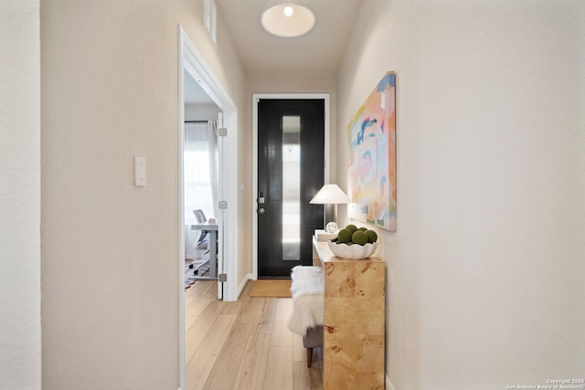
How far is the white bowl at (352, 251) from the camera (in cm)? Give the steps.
Edges: (329, 247), (376, 248)
Physical size ≈ 26.9 cm
Size in pixels = √((376 − 329)² + (248 − 247)²) = 47 px
Focal length ≈ 290 px
Distance from the camera = focal length × physical size / size in pixels = 290 × 26.9 / 47 = 166.0 cm
